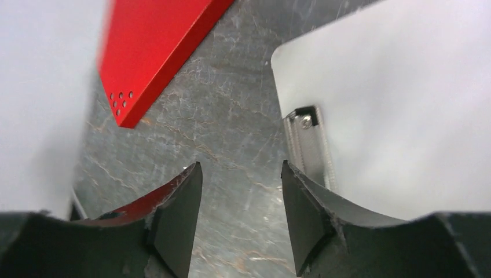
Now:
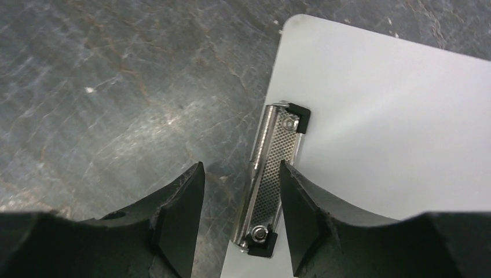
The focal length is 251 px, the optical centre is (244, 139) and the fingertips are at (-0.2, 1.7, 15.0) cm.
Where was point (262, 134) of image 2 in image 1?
[290, 141]
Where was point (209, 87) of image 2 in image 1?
[245, 129]
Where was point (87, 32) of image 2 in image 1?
[174, 136]
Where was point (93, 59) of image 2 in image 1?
[181, 149]
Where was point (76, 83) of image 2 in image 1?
[178, 167]
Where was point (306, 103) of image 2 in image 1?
[308, 103]
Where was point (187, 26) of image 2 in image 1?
[218, 100]
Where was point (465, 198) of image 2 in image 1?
out of view
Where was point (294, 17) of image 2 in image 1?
[274, 52]
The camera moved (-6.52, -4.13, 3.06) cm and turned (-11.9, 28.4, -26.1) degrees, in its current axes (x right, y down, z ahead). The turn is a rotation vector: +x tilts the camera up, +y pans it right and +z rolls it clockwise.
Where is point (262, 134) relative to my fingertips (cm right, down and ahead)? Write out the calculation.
In image 1: (290, 141)
Lens distortion: small
Without the rotation = (290, 141) rotated by (11.9, -28.4, 26.1) degrees = (173, 80)
Disparity in x = 173 - 262 = -89 px
Pixels from centre = 173 - 244 = -71 px
Depth = (focal length * move right - pixels from centre * move ahead) / disparity = (251 * (-6.52) - (-71) * 3.06) / (-89) = (-1636.52 - (-217.26)) / (-89) = -1419.26 / (-89) = 15.9 cm
Right of the camera = (x - centre x) * depth / focal length = (262 - 244) * 15.9 / 251 = 1.1 cm
Down from the camera = (y - centre y) * depth / focal length = (134 - 139) * 15.9 / 251 = -0.3 cm
Offset = (right, down, depth) - fingertips = (1.1, -0.3, 15.9) - (-0.2, 1.7, 15.0) = (1.3, -2.0, 0.9) cm
Is that point where the fingertips would close? no
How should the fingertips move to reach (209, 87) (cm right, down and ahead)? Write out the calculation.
In image 1: (245, 129)
Lens distortion: small
Without the rotation = (245, 129) rotated by (11.9, -28.4, 26.1) degrees = (131, 42)
Disparity in x = 131 - 209 = -78 px
Pixels from centre = 131 - 244 = -113 px
Depth = (focal length * move right - pixels from centre * move ahead) / disparity = (251 * (-6.52) - (-113) * 3.06) / (-78) = (-1636.52 - (-345.78)) / (-78) = -1290.74 / (-78) = 16.5 cm
Right of the camera = (x - centre x) * depth / focal length = (209 - 244) * 16.5 / 251 = -2.3 cm
Down from the camera = (y - centre y) * depth / focal length = (87 - 139) * 16.5 / 251 = -3.4 cm
Offset = (right, down, depth) - fingertips = (-2.3, -3.4, 16.5) - (-0.2, 1.7, 15.0) = (-2.1, -5.1, 1.5) cm
Is that point where the fingertips would close? no
